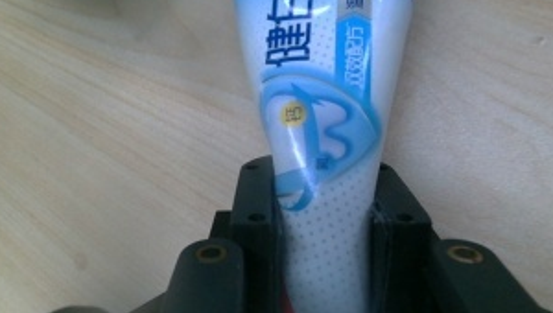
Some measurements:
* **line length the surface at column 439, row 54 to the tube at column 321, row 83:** 5 cm
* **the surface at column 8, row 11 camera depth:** 17 cm
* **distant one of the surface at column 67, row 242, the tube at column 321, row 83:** the surface at column 67, row 242
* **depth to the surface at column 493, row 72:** 11 cm
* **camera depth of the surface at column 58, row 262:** 15 cm
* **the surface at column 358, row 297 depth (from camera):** 8 cm
